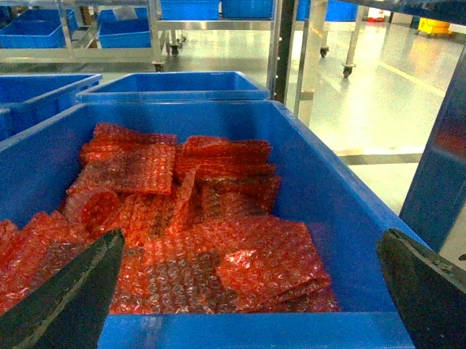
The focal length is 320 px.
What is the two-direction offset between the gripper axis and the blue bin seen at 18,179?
Left by 23.5 centimetres / down by 11.8 centimetres
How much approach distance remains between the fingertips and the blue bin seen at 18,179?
21.6 centimetres
